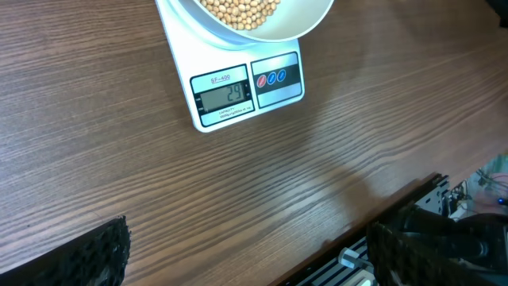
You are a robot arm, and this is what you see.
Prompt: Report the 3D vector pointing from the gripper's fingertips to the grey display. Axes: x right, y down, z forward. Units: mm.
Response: (-39, -83, 187)

